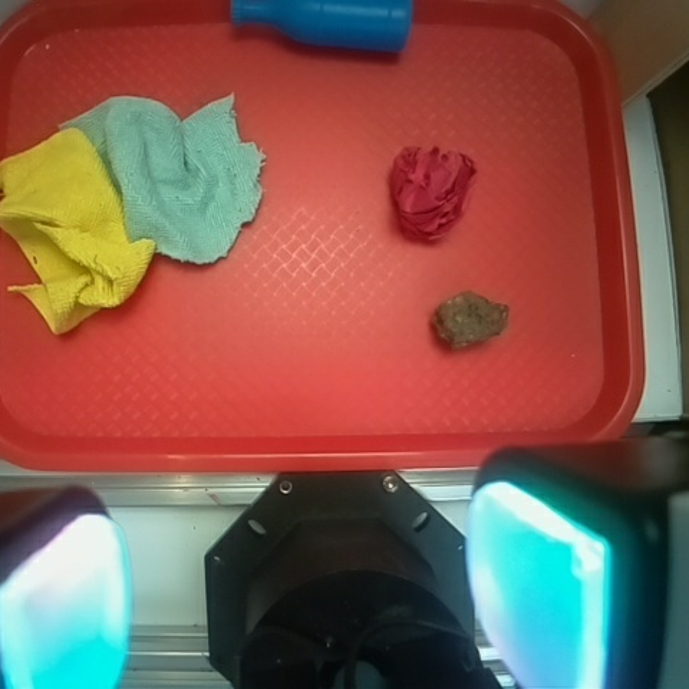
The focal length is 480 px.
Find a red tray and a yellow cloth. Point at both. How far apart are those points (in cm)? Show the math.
Red tray: at (296, 388), depth ≈ 28.4 cm
Yellow cloth: at (69, 226), depth ≈ 25.3 cm
Offset in the image plane ≈ 15.3 cm
Depth offset = 28.4 - 25.3 = 3.1 cm
Distance = √(offset in the image plane² + depth offset²) = √(15.3² + 3.1²) = 15.6 cm
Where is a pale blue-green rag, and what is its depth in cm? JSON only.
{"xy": [178, 171], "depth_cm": 27.0}
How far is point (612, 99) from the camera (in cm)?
28.5
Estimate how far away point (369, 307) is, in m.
0.29
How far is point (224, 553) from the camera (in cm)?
26.3
